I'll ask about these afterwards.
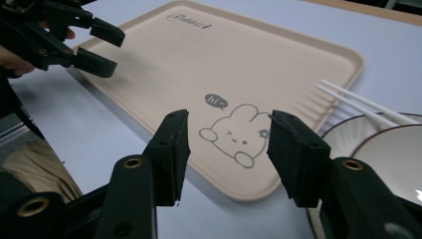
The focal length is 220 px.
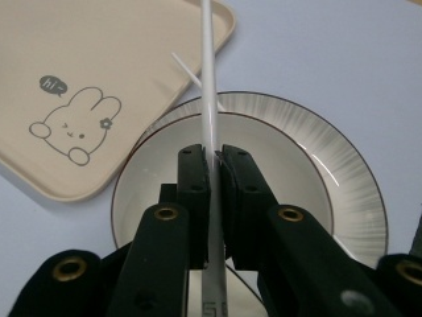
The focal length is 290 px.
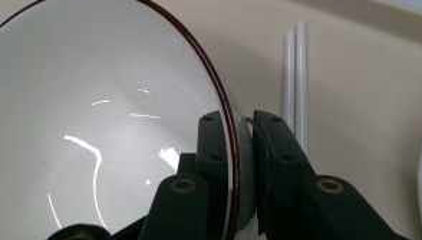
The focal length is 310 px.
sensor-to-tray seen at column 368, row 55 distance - 5.5 in
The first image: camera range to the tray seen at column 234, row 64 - 12.1 in
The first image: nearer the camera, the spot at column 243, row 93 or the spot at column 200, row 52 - the spot at column 243, row 93
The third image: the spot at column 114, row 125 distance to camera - 6.5 in
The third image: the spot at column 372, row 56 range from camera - 5.4 in
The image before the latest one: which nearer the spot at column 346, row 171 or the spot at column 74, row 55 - the spot at column 346, row 171
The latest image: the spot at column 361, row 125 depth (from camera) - 5.2 in
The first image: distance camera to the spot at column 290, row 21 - 14.8 in
